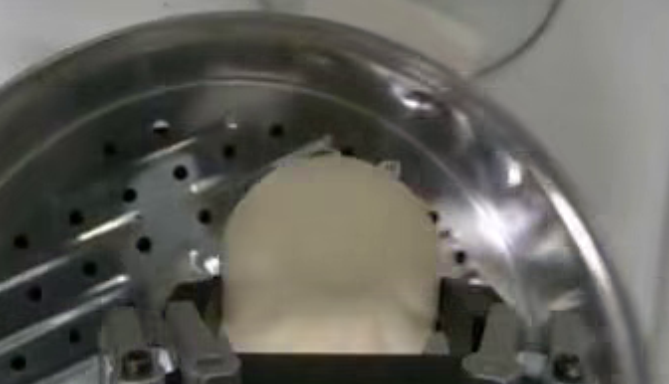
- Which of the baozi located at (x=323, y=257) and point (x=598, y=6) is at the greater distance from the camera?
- point (x=598, y=6)
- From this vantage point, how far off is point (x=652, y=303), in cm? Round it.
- 51 centimetres
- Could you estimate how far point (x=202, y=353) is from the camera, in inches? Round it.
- 6 inches
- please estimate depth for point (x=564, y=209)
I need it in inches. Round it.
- 10 inches
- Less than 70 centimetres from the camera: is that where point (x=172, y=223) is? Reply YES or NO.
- YES
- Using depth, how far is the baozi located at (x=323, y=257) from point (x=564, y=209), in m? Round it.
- 0.10 metres
